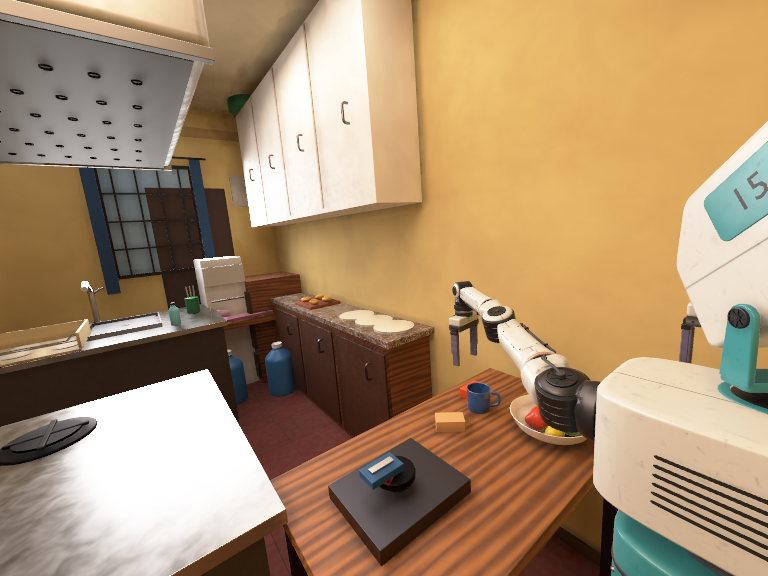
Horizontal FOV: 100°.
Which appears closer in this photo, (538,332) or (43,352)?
(538,332)

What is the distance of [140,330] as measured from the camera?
246.0cm

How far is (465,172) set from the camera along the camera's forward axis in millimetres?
1636

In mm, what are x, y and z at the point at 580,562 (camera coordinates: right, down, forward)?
(868, 1213, 1423)

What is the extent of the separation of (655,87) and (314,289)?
2.909 m

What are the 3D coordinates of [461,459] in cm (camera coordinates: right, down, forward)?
(23.7, 52.4, 98.5)

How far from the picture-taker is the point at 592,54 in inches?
44.58

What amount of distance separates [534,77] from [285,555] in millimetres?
2411

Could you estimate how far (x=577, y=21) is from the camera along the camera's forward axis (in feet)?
3.777

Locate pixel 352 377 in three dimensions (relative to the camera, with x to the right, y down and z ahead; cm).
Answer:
(-21.6, 61.3, 220.6)

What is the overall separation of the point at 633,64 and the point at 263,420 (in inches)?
122.13

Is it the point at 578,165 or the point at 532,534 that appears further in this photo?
the point at 578,165

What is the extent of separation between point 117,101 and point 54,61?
29.1 centimetres

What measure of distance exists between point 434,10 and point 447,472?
6.707 ft

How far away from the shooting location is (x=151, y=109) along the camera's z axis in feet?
4.321

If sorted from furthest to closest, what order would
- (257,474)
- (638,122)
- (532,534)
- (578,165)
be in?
1. (578,165)
2. (638,122)
3. (257,474)
4. (532,534)

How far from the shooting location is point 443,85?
1655 mm

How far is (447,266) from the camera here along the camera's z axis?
1.838 m

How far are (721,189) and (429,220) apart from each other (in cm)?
150.7

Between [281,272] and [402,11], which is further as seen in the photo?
[281,272]

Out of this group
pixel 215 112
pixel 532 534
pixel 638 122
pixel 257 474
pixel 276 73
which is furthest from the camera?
pixel 215 112

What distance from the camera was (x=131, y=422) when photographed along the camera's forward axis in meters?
1.227

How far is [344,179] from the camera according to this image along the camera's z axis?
1905 mm
